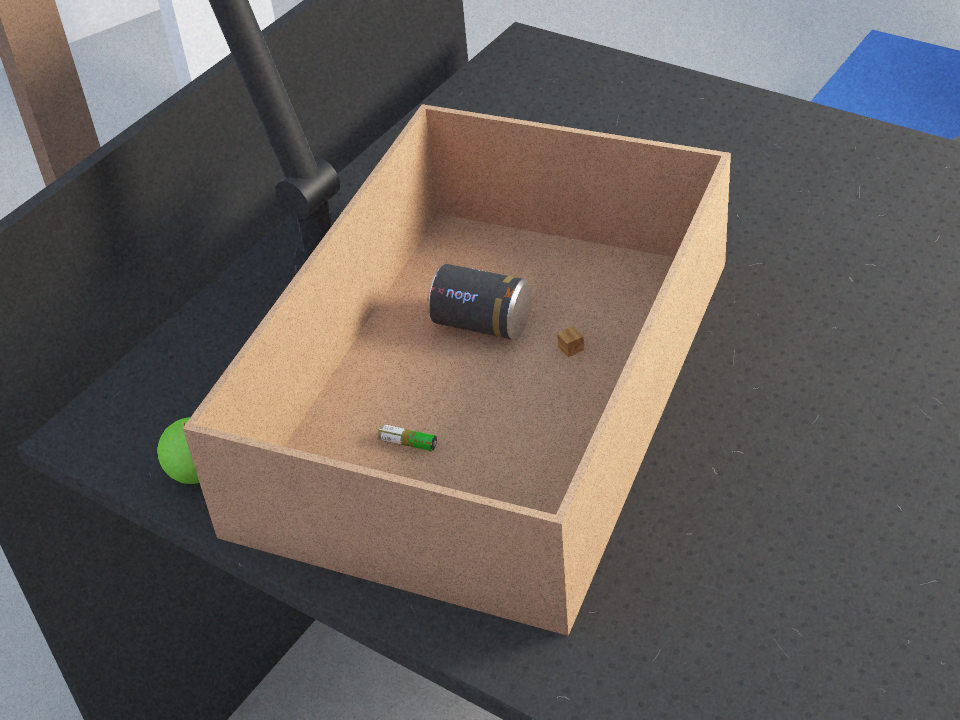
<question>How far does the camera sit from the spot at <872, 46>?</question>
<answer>3.36 m</answer>
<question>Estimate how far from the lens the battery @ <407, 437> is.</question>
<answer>1.60 m</answer>
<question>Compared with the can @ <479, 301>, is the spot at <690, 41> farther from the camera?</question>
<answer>yes</answer>
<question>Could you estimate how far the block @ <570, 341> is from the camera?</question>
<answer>1.69 m</answer>
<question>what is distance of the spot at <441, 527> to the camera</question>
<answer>1.37 m</answer>
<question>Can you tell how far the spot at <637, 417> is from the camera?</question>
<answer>1.51 m</answer>
